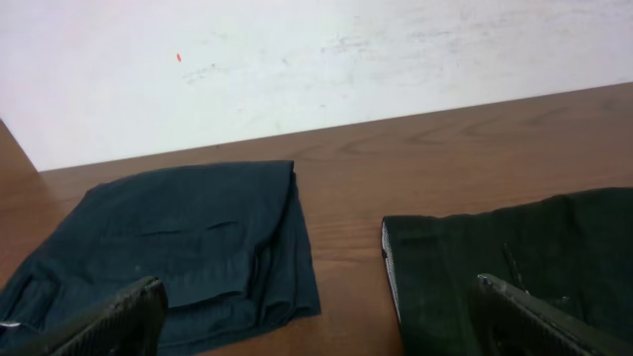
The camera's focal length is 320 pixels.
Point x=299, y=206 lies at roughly 38.7 centimetres from the camera.
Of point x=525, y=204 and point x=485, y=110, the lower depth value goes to point x=525, y=204.
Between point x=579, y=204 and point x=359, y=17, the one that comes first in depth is point x=579, y=204.
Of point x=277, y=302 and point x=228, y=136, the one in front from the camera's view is point x=277, y=302.
